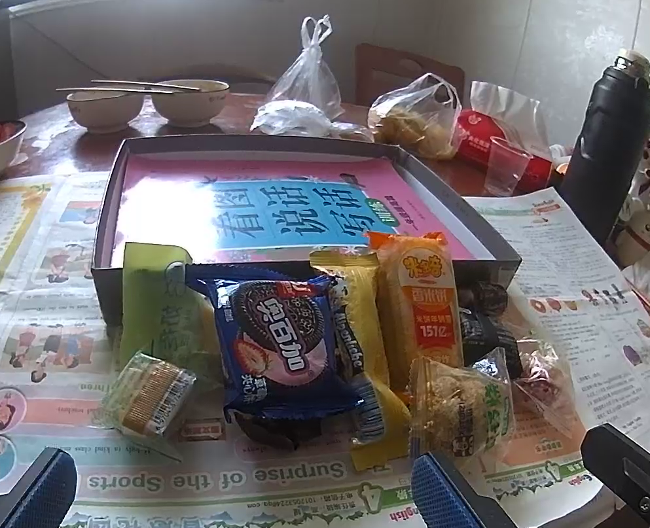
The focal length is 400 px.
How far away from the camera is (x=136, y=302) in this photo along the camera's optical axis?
0.187 metres

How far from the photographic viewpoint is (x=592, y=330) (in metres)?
0.326

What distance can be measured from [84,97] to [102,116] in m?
0.075

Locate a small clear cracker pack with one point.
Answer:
(149,393)

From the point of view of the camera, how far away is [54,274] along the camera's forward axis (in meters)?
0.235

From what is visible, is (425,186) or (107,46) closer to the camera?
(425,186)

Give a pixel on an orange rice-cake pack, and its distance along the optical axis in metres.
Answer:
(424, 301), 0.217 metres

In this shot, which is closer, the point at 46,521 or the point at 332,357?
the point at 46,521

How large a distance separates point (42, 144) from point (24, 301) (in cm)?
36.3

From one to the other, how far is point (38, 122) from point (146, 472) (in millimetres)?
656

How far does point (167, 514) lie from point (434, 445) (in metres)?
0.120

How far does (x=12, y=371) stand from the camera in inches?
6.43

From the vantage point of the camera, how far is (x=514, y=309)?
12.27 inches

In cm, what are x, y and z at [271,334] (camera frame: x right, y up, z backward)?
(-2.2, -2.9, -16.4)

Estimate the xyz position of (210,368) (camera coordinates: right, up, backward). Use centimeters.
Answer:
(-5.5, -4.9, -18.3)

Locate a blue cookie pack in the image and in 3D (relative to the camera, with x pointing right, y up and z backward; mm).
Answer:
(280, 351), at (-18, -35, -161)

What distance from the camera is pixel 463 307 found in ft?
0.908

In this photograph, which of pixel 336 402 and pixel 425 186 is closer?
pixel 336 402

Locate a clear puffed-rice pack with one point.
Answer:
(463, 413)

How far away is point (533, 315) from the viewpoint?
1.028ft

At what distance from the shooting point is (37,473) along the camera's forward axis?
0.071 m

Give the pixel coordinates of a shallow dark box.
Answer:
(447,184)

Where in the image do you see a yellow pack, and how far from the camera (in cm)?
[355, 321], 19.6 cm
